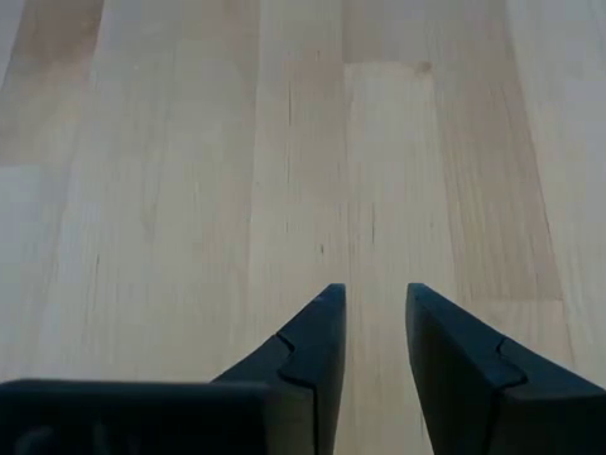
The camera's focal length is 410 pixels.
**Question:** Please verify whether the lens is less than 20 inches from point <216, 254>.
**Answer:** Yes.

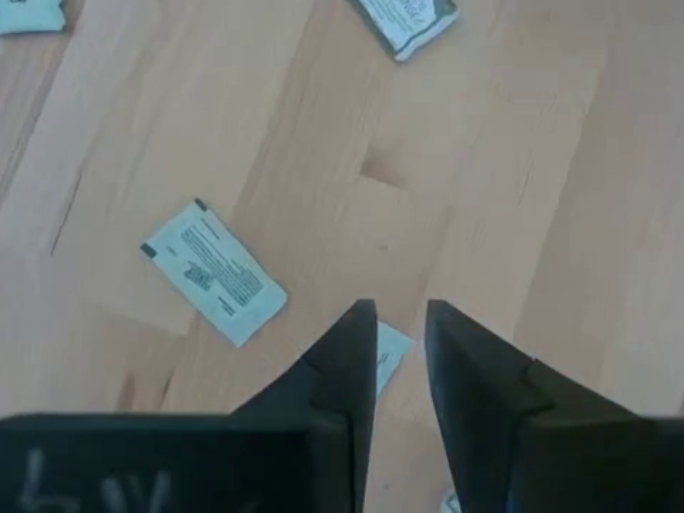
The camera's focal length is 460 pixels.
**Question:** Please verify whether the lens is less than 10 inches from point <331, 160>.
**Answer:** Yes.

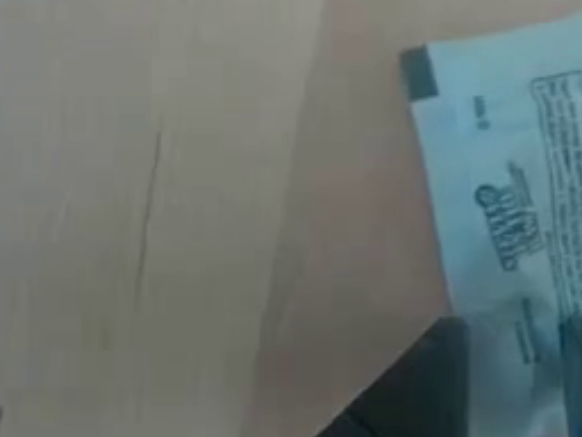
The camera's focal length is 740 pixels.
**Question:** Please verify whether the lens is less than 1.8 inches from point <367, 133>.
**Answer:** No.

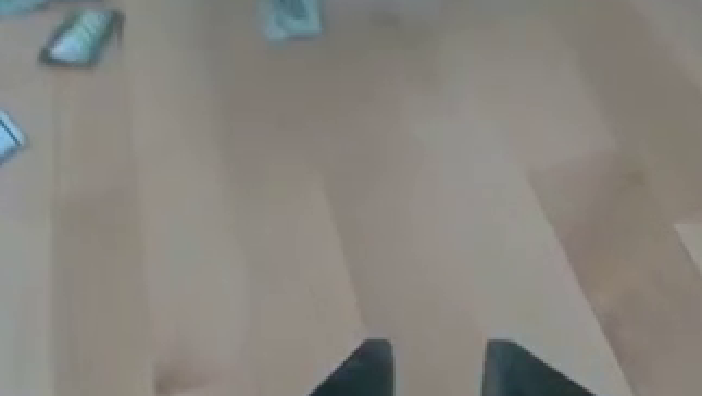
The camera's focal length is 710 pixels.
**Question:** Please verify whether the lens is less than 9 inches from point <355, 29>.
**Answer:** No.

